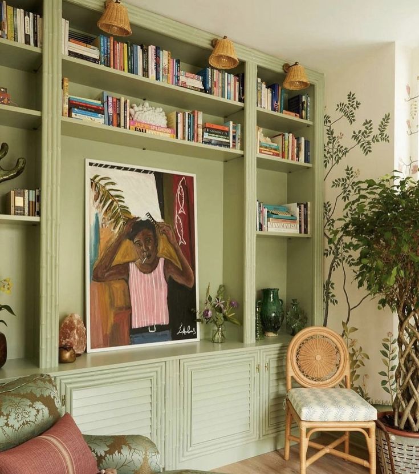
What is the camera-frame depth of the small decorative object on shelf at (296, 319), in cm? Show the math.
Opposite edges: (294, 298), (294, 335)
True size parallel to the image plane ≈ 29.0 cm
Size in the image = 335 − 298 = 37 px
Focal length ≈ 450 px
Distance = focal length × true size / size in the image = 450 × 29.0 / 37 = 352.7 cm
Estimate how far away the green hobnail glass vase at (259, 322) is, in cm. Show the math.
Opposite edges: (258, 300), (259, 340)
True size parallel to the image plane ≈ 29.3 cm
Size in the image = √((259 − 258)² + (340 − 300)²) = 40 px
Distance = focal length × true size / size in the image = 450 × 29.3 / 40 = 329.6 cm
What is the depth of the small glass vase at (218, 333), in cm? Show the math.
Opposite edges: (218, 325), (218, 343)
True size parallel to the image plane ≈ 12.8 cm
Size in the image = 343 − 325 = 18 px
Distance = focal length × true size / size in the image = 450 × 12.8 / 18 = 320.0 cm
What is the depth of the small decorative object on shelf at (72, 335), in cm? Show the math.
Opposite edges: (72, 313), (71, 362)
True size parallel to the image plane ≈ 29.0 cm
Size in the image = √((72 − 71)² + (362 − 313)²) = 49 px
Distance = focal length × true size / size in the image = 450 × 29.0 / 49 = 266.3 cm
